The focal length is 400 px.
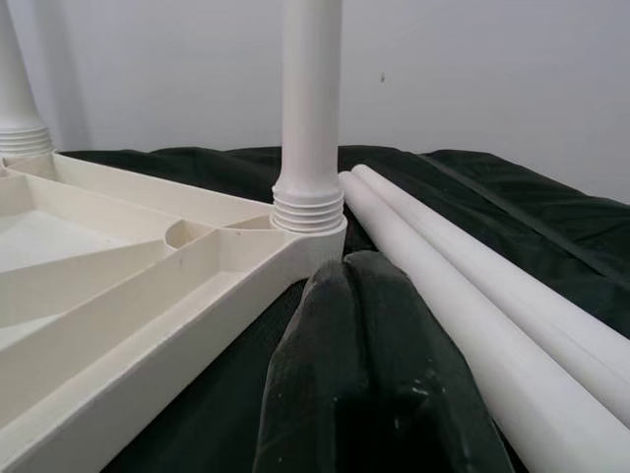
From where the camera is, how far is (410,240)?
27.2 centimetres

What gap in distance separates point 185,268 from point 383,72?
43.7 cm

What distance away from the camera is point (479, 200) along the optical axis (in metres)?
0.428

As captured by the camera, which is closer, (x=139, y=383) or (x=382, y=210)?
(x=139, y=383)

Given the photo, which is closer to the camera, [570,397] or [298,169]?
[570,397]

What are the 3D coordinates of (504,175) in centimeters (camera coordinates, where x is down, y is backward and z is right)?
(-6.8, -49.4, 23.6)

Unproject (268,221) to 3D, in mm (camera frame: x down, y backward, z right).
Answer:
(-6, -256, -31)

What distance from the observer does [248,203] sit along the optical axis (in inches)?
10.62

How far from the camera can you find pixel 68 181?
0.380m

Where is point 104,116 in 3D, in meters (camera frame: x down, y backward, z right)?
(-0.151, -0.526, -0.282)

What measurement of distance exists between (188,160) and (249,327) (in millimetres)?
330

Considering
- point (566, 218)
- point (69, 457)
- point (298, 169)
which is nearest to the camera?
point (69, 457)

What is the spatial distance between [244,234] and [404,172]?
1.057 ft

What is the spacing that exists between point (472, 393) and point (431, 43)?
0.564 metres

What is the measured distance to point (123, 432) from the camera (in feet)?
0.496

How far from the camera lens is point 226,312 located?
0.190m

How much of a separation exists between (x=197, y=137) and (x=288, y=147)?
0.355m

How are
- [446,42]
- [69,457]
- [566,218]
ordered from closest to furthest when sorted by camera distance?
[69,457], [566,218], [446,42]

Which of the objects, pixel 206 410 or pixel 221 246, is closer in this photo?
pixel 206 410

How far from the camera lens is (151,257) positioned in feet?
0.791

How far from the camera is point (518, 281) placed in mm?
226

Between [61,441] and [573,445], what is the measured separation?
0.555 feet

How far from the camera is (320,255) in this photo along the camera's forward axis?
25.6 cm
